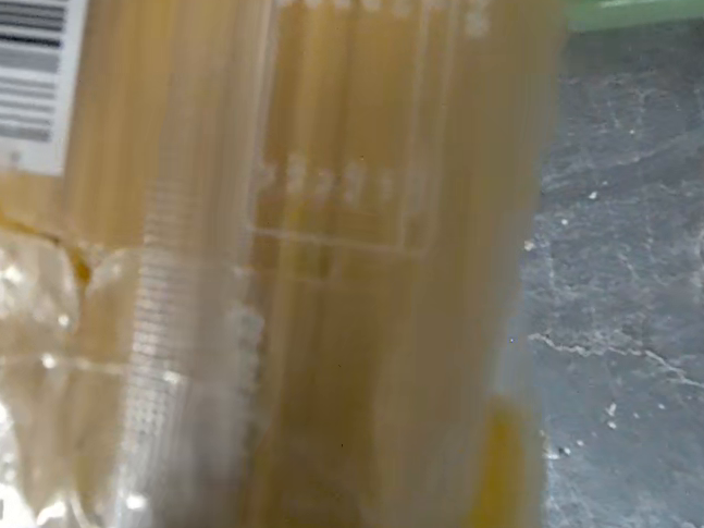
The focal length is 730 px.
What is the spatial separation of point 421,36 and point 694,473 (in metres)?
0.183

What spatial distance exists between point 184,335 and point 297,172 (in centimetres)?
1.8

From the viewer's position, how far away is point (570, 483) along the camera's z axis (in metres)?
0.222

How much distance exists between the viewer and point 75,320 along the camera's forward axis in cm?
7.2

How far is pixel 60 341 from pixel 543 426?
0.173 m

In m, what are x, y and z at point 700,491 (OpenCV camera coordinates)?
(0.089, 0.053, 0.217)

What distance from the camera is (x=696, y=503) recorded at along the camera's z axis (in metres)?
0.217

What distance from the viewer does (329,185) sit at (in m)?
0.070

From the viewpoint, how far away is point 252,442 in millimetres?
72

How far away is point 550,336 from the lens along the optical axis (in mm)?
220

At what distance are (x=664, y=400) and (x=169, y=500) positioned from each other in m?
0.175

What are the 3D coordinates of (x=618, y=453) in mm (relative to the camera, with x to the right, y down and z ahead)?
(70, 45, 220)

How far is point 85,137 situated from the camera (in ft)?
0.233

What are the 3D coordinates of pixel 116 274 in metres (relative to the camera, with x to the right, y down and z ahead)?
(-0.024, 0.001, 0.071)

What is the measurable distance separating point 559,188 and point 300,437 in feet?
0.532

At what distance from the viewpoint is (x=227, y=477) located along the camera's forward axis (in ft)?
0.238

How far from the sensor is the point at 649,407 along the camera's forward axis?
0.217 m
